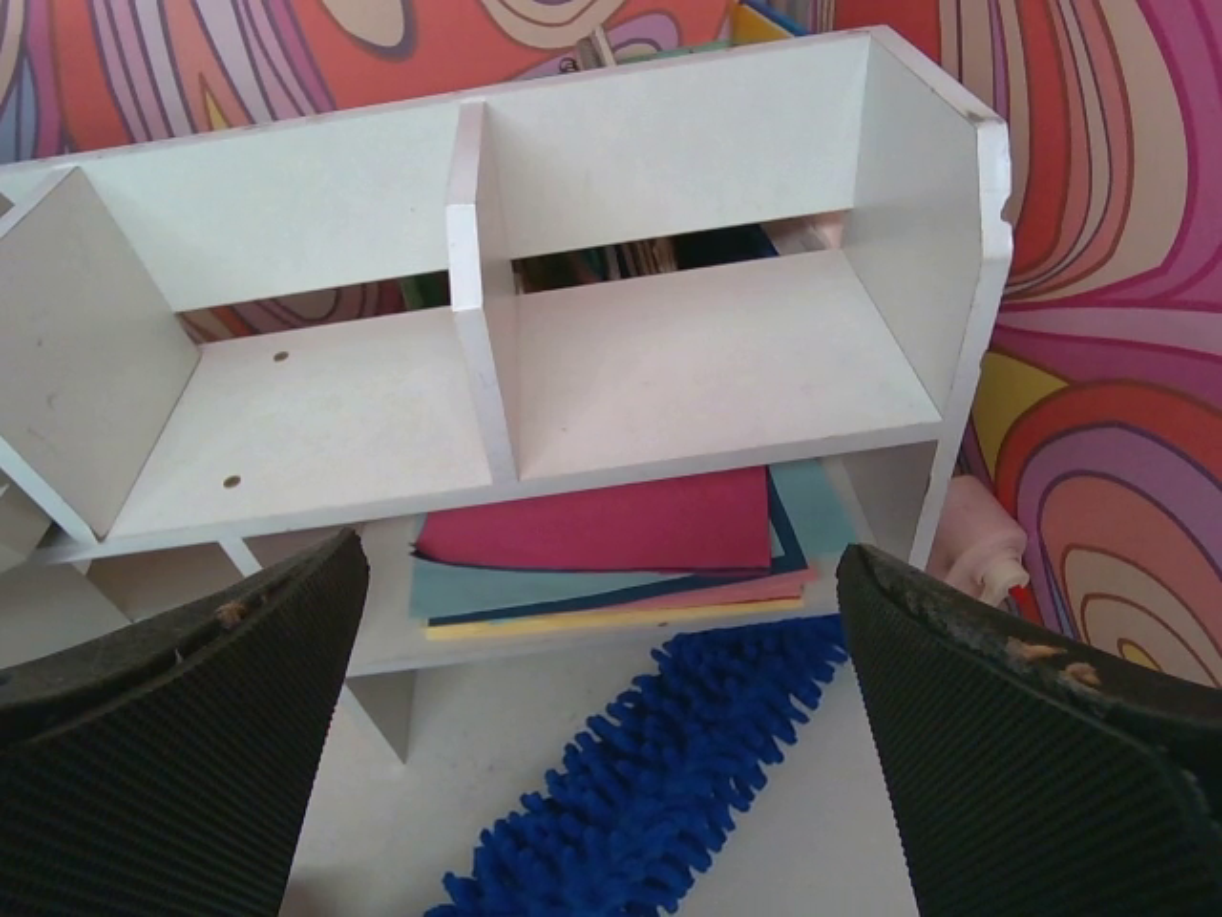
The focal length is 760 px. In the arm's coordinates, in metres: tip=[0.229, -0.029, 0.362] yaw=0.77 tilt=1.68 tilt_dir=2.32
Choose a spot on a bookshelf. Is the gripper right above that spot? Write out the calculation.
Bookshelf: pixel (180, 463)
Going straight down, the gripper lands at: (651, 794)
Gap right in the picture ~ -0.220 m
Gap up in the picture ~ 0.163 m
Picture right, in the arm's axes = (cos(yaw), sin(yaw)) = (cos(0.77), sin(0.77)) = (0.718, 0.696)
Picture up, in the arm's axes = (-sin(yaw), cos(yaw)) = (-0.696, 0.718)
Move = gap right * picture right + gap up * picture up = -0.220 * (0.718, 0.696) + 0.163 * (-0.696, 0.718) = (-0.271, -0.036) m
New position = tip + move = (0.229, -0.029) + (-0.271, -0.036) = (-0.042, -0.065) m
Length of the move = sqrt((-0.271)**2 + (-0.036)**2) = 0.273 m
Lined up (within 0.02 m)? 0.273 >= 0.02, so no
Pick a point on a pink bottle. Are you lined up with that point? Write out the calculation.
Pink bottle: pixel (978, 543)
Going straight down, the gripper lands at: (651, 794)
Gap right in the picture ~ 0.209 m
Gap up in the picture ~ 0.230 m
Picture right, in the arm's axes = (cos(yaw), sin(yaw)) = (cos(0.77), sin(0.77)) = (0.718, 0.696)
Picture up, in the arm's axes = (-sin(yaw), cos(yaw)) = (-0.696, 0.718)
Move = gap right * picture right + gap up * picture up = 0.209 * (0.718, 0.696) + 0.230 * (-0.696, 0.718) = (-0.010, 0.311) m
New position = tip + move = (0.229, -0.029) + (-0.010, 0.311) = (0.219, 0.282) m
Length of the move = sqrt((-0.010)**2 + 0.311**2) = 0.311 m
Lined up (within 0.02 m)? 0.311 >= 0.02, so no
